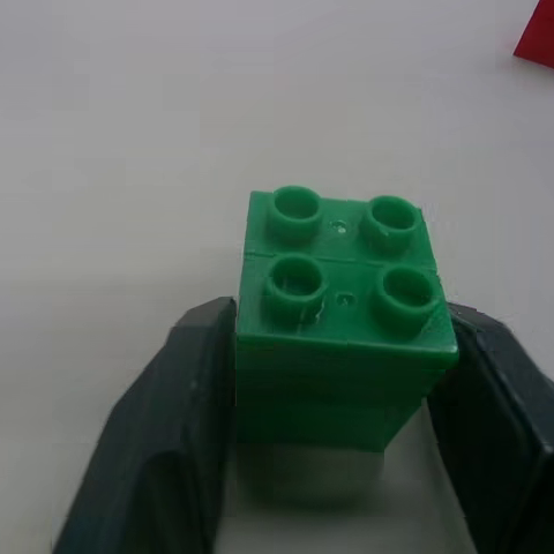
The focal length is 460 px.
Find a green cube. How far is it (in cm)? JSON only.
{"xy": [346, 339], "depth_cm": 6.9}
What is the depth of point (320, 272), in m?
0.073
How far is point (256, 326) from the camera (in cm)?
6.9
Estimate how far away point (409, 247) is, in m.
0.084
